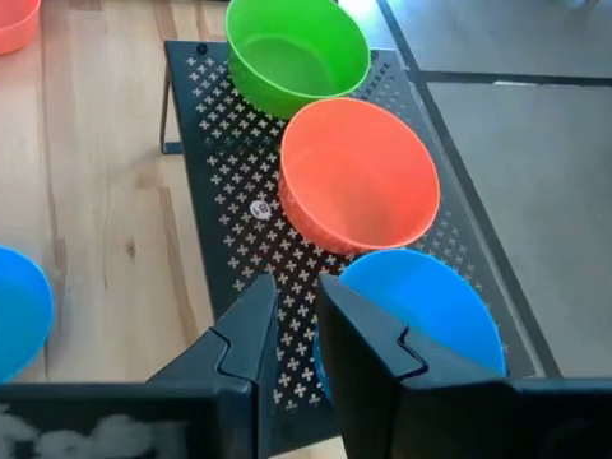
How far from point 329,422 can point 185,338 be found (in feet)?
0.613

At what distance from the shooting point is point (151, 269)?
40.5 cm

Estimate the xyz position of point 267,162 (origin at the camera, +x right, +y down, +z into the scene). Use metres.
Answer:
(-0.031, -0.052, 0.321)

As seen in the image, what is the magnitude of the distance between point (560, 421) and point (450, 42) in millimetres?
2764

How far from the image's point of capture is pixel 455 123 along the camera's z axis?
215.5cm

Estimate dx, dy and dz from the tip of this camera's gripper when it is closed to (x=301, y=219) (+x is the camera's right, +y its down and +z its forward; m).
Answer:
(-0.003, -0.025, 0.171)

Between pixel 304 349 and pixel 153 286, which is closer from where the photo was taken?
pixel 304 349

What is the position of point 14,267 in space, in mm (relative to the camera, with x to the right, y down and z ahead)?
(-252, 33, 333)

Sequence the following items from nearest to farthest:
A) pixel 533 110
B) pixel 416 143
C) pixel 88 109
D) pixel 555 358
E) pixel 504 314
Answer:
pixel 416 143 → pixel 504 314 → pixel 88 109 → pixel 555 358 → pixel 533 110

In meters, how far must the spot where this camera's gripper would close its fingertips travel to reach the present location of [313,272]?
0.189

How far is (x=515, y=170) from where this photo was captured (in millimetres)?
2162

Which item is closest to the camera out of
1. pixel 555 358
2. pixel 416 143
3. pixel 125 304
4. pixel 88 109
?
pixel 416 143

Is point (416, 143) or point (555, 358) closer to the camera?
point (416, 143)

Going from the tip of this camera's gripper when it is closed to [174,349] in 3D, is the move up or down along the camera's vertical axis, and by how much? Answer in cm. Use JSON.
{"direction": "down", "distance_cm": 9.6}

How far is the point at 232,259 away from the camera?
0.916 feet

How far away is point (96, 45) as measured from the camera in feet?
1.603

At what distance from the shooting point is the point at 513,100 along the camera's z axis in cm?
241.4

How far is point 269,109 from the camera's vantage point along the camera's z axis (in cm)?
32.6

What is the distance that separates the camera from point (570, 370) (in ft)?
5.722

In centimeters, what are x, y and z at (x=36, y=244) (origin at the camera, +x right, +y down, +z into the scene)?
(-26.0, 1.4, 37.4)

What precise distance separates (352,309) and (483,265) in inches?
11.77

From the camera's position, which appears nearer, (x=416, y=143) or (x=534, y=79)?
(x=416, y=143)

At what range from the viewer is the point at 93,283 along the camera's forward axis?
38.0 centimetres

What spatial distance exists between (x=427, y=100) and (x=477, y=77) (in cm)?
45.2

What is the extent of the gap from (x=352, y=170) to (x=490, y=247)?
1718 millimetres

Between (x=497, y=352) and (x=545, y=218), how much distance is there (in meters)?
2.083

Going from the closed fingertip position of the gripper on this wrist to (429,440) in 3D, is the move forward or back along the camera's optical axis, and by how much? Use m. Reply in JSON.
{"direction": "back", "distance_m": 0.054}
